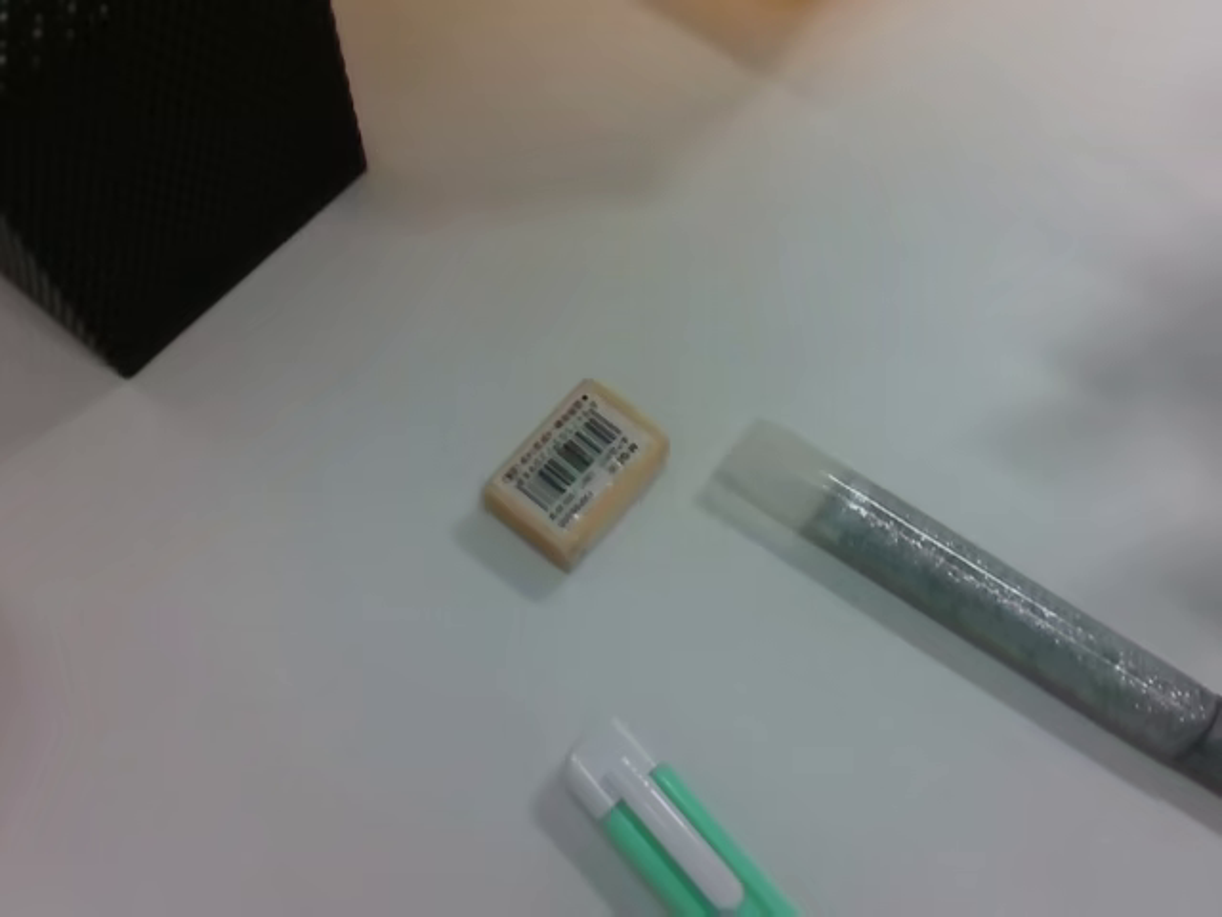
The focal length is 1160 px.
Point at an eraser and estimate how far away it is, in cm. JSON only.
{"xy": [596, 453], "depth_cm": 22.7}
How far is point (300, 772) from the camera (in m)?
0.213
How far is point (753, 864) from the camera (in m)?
0.208
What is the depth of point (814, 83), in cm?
28.2
